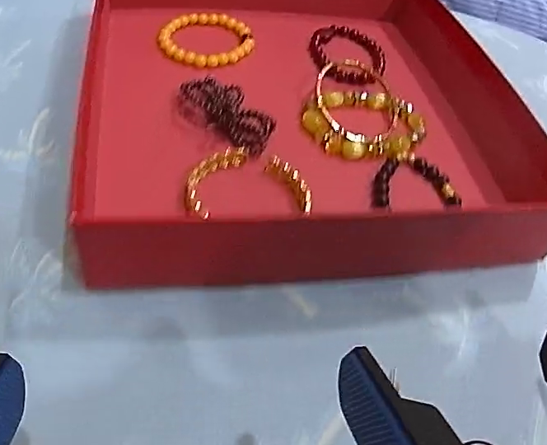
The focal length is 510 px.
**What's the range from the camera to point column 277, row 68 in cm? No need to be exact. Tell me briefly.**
Its depth is about 32cm.

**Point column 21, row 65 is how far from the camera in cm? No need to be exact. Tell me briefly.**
Depth: 29cm.

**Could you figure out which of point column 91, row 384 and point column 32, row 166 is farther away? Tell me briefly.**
Point column 32, row 166 is farther.

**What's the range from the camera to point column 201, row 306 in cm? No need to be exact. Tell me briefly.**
Maybe 21cm.

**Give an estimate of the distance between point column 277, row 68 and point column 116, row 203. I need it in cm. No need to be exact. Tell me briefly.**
It comes to 15cm.

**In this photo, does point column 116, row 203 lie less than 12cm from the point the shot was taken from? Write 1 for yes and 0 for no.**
0

